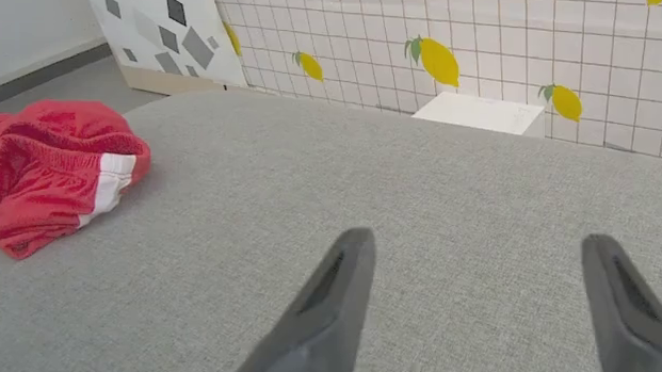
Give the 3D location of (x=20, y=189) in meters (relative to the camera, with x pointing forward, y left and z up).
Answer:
(0.433, 0.216, -0.003)

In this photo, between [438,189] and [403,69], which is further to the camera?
[403,69]

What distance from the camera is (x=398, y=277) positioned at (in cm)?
28.9

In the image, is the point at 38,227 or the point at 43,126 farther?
the point at 43,126

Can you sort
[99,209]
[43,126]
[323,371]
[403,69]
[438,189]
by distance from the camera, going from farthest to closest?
[403,69]
[43,126]
[99,209]
[438,189]
[323,371]

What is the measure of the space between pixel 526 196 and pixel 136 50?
1.527 meters

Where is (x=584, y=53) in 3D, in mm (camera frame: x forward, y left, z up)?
(801, -408, 218)

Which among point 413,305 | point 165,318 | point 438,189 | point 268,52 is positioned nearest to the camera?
point 413,305

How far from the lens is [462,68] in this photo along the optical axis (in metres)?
0.978

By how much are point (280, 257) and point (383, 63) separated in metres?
0.838

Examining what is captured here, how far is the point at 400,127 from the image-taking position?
1.545ft

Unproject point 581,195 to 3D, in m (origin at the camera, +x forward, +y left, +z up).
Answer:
(0.321, -0.162, -0.006)

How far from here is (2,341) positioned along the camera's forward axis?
329 millimetres

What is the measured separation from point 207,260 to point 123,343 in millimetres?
65

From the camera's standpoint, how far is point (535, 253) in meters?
0.280

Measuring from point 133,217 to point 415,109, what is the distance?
2.608 feet

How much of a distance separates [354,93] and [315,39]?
139 mm

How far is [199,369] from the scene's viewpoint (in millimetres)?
271

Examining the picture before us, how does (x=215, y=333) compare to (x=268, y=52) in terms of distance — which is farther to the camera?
(x=268, y=52)

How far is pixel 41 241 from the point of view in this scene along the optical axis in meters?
0.402

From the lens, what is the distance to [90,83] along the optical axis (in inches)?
75.08

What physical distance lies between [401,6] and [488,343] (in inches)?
34.14

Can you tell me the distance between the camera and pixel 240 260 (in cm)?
33.6
